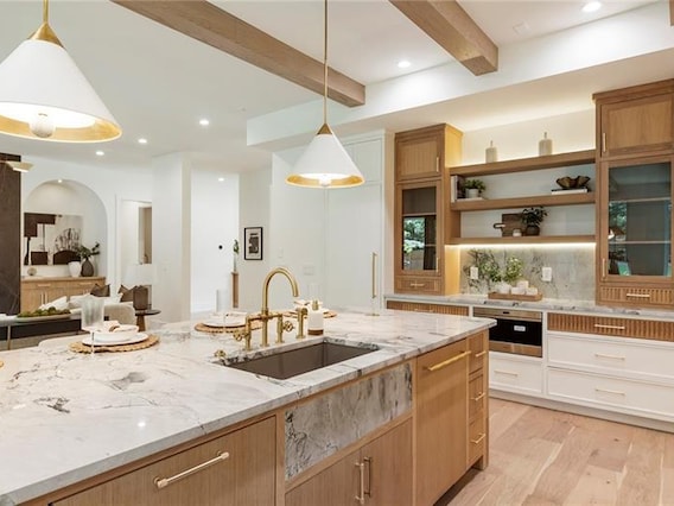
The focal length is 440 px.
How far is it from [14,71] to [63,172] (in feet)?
24.4

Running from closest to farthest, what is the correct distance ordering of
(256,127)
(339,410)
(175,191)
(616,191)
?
(339,410) < (616,191) < (256,127) < (175,191)

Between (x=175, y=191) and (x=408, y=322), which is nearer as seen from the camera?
(x=408, y=322)

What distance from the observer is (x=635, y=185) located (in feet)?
11.5

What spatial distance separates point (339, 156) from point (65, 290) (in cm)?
716

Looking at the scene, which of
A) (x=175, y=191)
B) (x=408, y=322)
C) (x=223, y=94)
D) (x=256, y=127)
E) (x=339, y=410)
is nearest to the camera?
(x=339, y=410)

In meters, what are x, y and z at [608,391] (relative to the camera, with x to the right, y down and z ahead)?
(2.11, 1.08, 3.49)

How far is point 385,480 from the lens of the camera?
176 centimetres

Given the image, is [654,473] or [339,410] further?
[654,473]

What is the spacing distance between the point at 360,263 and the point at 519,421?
2.08 m

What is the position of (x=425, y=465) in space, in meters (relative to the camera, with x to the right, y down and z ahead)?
(0.41, 0.97, 2.03)

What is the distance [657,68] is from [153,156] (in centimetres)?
636

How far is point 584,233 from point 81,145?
6.38 m

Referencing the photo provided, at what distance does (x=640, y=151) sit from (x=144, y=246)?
904cm

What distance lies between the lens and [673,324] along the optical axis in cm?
324

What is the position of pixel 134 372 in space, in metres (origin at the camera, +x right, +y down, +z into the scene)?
(-0.67, 0.40, 1.44)

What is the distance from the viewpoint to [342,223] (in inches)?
191

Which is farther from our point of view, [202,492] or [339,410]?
[339,410]

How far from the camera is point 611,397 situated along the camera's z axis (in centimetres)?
348

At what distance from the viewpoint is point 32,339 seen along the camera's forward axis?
12.8ft

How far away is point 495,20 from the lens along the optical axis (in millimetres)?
3057

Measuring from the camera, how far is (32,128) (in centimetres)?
134

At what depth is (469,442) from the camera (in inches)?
96.8
